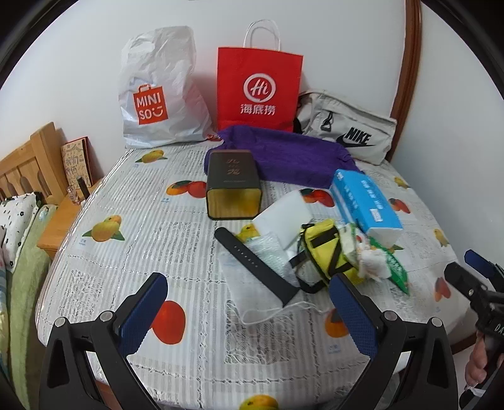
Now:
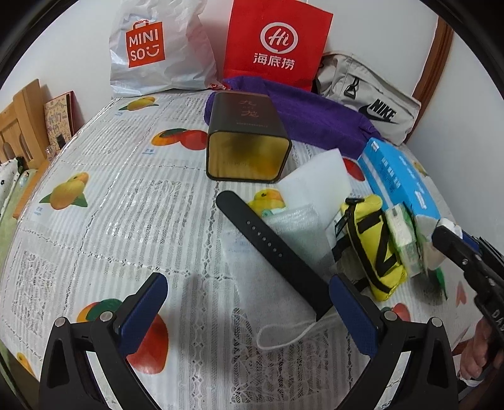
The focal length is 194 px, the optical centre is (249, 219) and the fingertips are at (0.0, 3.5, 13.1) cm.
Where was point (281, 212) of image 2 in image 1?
[256, 239]
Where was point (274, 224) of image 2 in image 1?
[252, 247]
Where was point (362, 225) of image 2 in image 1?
[316, 242]
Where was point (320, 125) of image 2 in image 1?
[295, 165]
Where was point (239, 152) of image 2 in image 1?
[229, 199]
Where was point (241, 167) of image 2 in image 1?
[232, 210]
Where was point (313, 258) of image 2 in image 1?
[278, 267]
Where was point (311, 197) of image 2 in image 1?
[273, 228]
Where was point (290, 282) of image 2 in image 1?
[264, 283]
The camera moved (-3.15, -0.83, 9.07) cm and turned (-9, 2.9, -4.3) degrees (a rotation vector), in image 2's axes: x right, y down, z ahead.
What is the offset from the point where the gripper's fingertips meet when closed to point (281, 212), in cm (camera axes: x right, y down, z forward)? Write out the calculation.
Match in image 1: (256, 239)
Lens distortion: small
Corrected for the turn = (256, 239) rotated by (9, -2.9, 4.3) degrees = (246, 209)
Disparity in x = 246 − 281 = -35 px
Pixels from centre = 246 − 249 = -3 px
Depth = (focal length × move right − pixels from centre × move ahead) / disparity = (194 × (-3.15) − (-3) × 9.07) / (-35) = (-611.1 − (-27.21)) / (-35) = -583.89 / (-35) = 16.7 cm
Right of the camera = (x − centre x) × depth / focal length = (281 − 249) × 16.7 / 194 = 2.8 cm
Down from the camera = (y − centre y) × depth / focal length = (212 − 219) × 16.7 / 194 = -0.6 cm
From the fingertips = (right, down, depth) − fingertips = (2.8, -0.6, 16.7) − (0.0, 3.5, 13.1) = (2.8, -4.1, 3.6) cm
Is that point where the fingertips would close? no
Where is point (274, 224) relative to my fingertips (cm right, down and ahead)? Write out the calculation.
Match in image 1: (252, 247)
Lens distortion: small
Corrected for the turn = (252, 247) rotated by (9, -2.9, 4.3) degrees = (241, 216)
Disparity in x = 241 − 274 = -33 px
Pixels from centre = 241 − 249 = -8 px
Depth = (focal length × move right − pixels from centre × move ahead) / disparity = (194 × (-3.15) − (-8) × 9.07) / (-33) = (-611.1 − (-72.56)) / (-33) = -538.54 / (-33) = 16.3 cm
Right of the camera = (x − centre x) × depth / focal length = (274 − 249) × 16.3 / 194 = 2.1 cm
Down from the camera = (y − centre y) × depth / focal length = (224 − 219) × 16.3 / 194 = 0.4 cm
From the fingertips = (right, down, depth) − fingertips = (2.1, 0.4, 16.3) − (0.0, 3.5, 13.1) = (2.1, -3.1, 3.2) cm
Is that point where the fingertips would close? no
